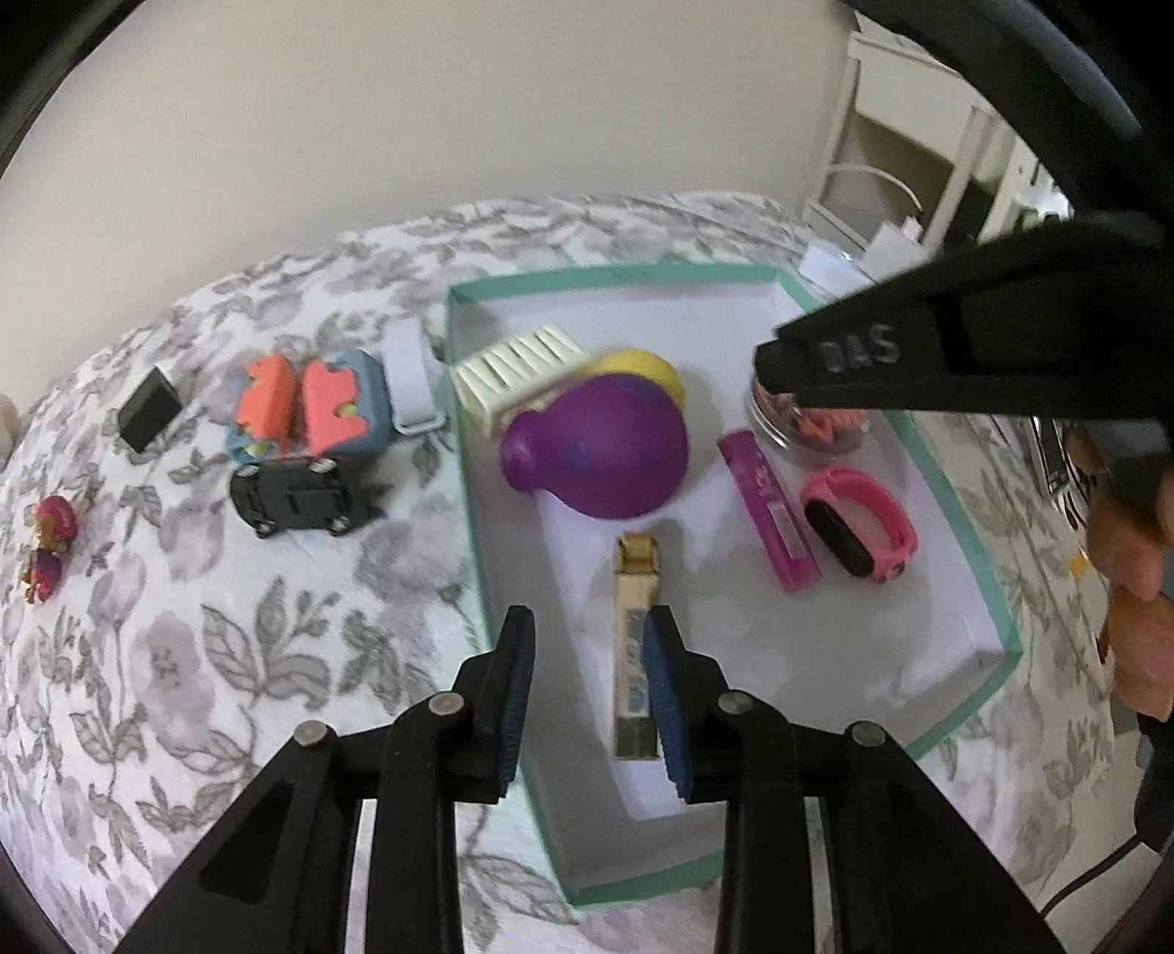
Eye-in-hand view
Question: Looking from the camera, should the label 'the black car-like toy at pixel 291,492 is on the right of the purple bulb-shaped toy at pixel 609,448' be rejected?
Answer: Yes.

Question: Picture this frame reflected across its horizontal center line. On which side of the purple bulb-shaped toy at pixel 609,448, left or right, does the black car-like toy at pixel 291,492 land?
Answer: Left.

